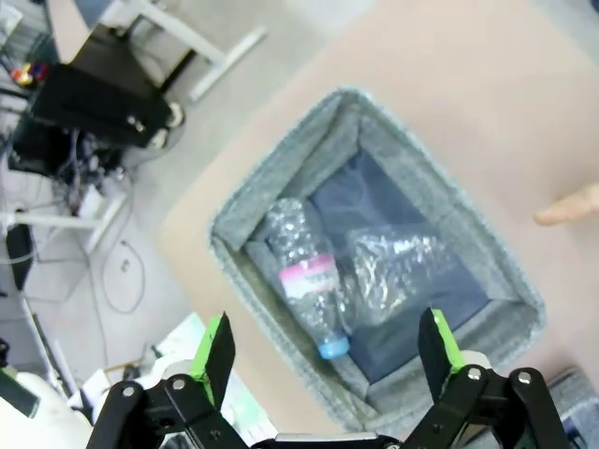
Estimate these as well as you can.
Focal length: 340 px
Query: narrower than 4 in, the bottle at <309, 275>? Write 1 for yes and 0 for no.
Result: 1
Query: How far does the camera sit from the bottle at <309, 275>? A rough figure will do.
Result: 33 cm
